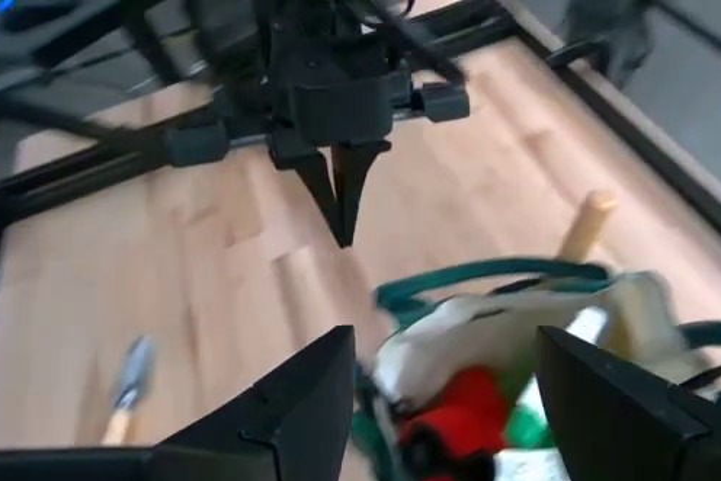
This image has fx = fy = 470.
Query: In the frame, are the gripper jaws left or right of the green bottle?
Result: Left
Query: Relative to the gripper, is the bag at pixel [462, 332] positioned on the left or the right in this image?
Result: Right
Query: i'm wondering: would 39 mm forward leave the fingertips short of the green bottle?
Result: Yes
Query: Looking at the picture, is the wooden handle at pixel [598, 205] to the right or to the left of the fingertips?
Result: Right
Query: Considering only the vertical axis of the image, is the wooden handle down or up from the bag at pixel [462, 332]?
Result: Up
